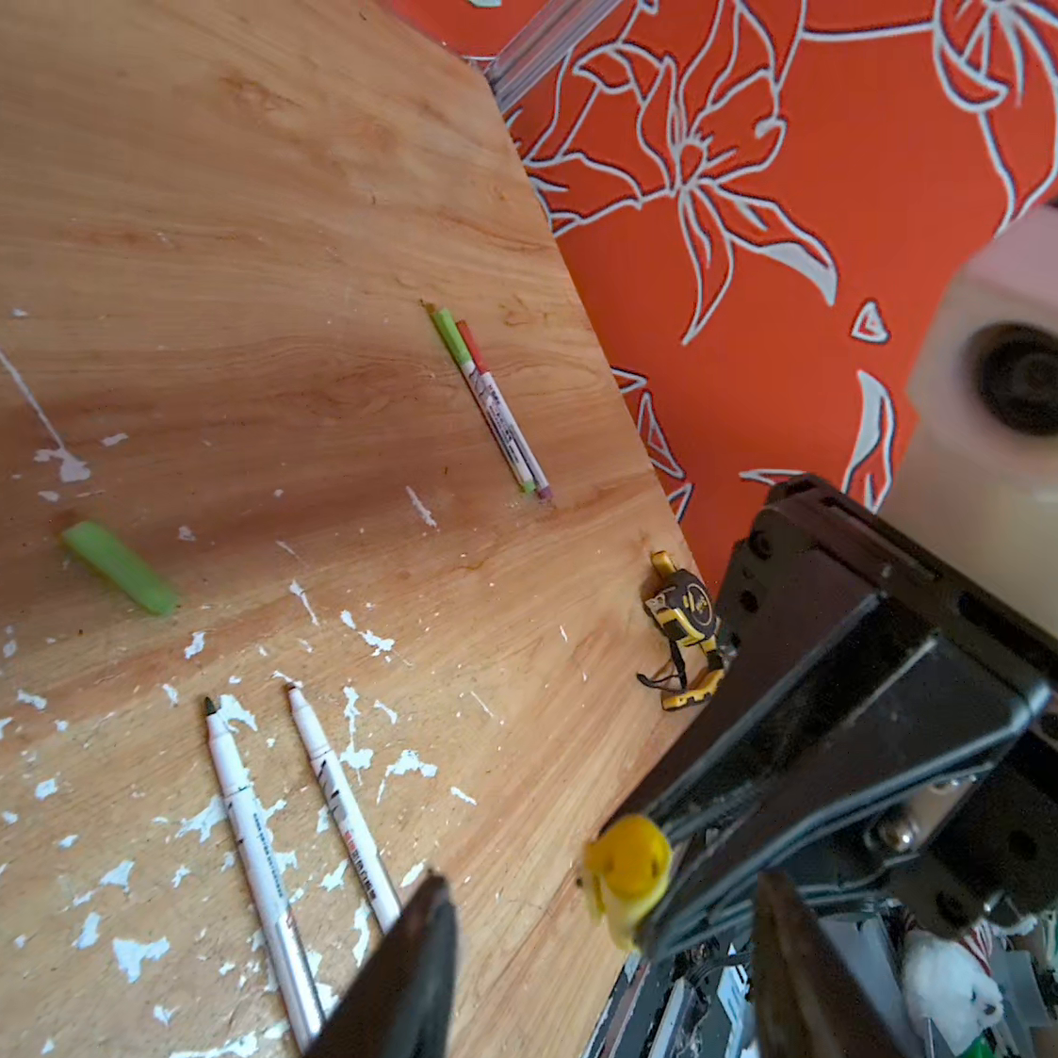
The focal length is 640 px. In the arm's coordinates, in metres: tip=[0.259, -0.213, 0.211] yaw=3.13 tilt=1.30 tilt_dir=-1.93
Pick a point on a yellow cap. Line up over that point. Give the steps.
Yellow cap: at (626, 869)
Going straight down, the gripper lands at: (65, 1003)
Offset right in the picture ≈ 0.013 m
Offset up in the picture ≈ 0.008 m
Picture right, in the arm's axes = (cos(yaw), sin(yaw)) = (cos(3.13), sin(3.13)) = (-1.000, 0.012)
Picture up, in the arm's axes = (-sin(yaw), cos(yaw)) = (-0.012, -1.000)
Move = offset right × picture right + offset up × picture up = 0.013 × (-1.000, 0.012) + 0.008 × (-0.012, -1.000) = (-0.013, -0.008) m
Target = tip + move = (0.259, -0.213) + (-0.013, -0.008) = (0.246, -0.221) m
Distance to move = √((-0.013)² + (-0.008)²) = 0.015 m
Lined up before the move (within 0.02 m)? 0.015 < 0.02, so yes
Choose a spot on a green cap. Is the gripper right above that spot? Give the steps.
Green cap: at (122, 567)
Going straight down, the gripper lands at: (65, 1003)
Offset right in the picture ≈ -0.040 m (measured parallel to the ground, though from here the point appears right of the landing spot)
Offset up in the picture ≈ 0.124 m
Picture right, in the arm's axes = (cos(yaw), sin(yaw)) = (cos(3.13), sin(3.13)) = (-1.000, 0.012)
Picture up, in the arm's axes = (-sin(yaw), cos(yaw)) = (-0.012, -1.000)
Move = offset right × picture right + offset up × picture up = -0.040 × (-1.000, 0.012) + 0.124 × (-0.012, -1.000) = (0.039, -0.124) m
Target = tip + move = (0.259, -0.213) + (0.039, -0.124) = (0.298, -0.337) m
Distance to move = √(0.039² + (-0.124)²) = 0.130 m
Lined up (within 0.02 m)? 0.130 ≥ 0.02, so no
